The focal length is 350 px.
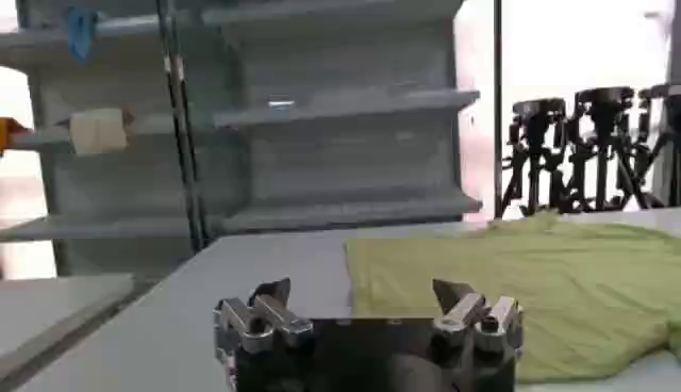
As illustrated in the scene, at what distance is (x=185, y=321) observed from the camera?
0.438 m

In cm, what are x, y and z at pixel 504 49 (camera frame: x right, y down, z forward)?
(75.0, -69.3, 160.4)

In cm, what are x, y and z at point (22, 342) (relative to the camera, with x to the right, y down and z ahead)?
(-37.1, 16.5, 40.7)

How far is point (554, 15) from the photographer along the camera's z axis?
1.598 meters

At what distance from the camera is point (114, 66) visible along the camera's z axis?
5.162 feet

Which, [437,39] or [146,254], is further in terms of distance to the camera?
[146,254]

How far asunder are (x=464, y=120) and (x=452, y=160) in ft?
0.577

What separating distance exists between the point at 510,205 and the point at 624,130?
19.80 inches

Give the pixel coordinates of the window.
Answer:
(479, 44)

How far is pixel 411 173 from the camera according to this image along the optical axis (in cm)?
154.0

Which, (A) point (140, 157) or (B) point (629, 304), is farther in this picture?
(A) point (140, 157)

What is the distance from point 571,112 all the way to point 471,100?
434mm

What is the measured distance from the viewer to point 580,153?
4.061ft

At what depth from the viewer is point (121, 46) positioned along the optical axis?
4.355 ft

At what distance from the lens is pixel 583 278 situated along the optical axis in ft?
1.489

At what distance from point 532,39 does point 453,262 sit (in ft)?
5.021

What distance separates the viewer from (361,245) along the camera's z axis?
660mm

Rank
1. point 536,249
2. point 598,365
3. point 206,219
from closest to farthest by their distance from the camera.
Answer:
point 598,365 < point 536,249 < point 206,219
